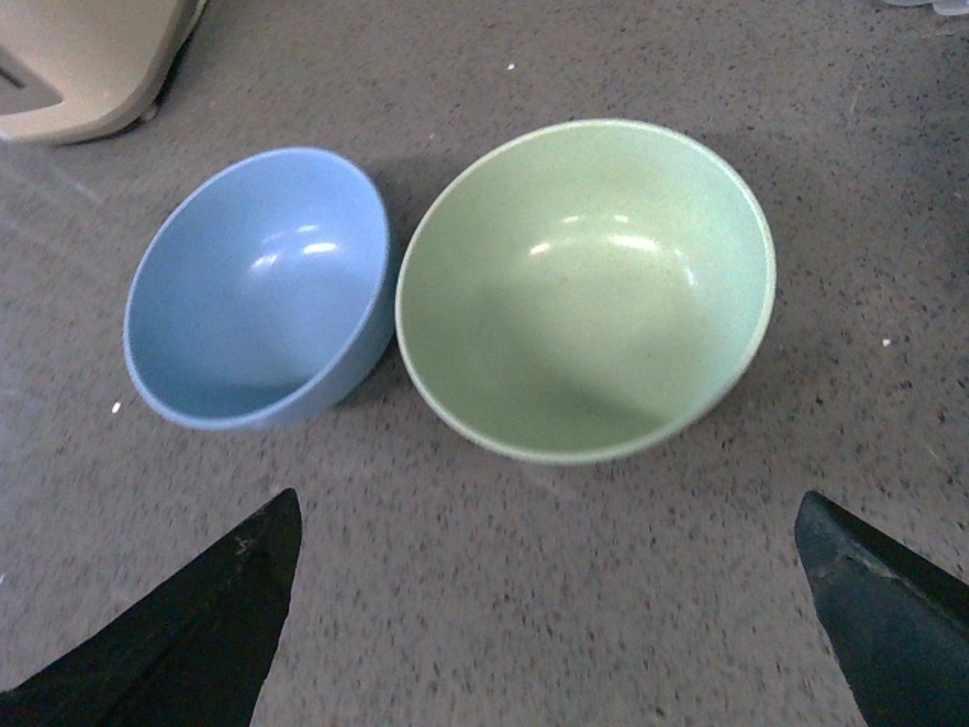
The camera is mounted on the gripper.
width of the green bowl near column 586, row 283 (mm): 132
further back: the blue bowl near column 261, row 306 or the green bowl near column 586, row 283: blue bowl
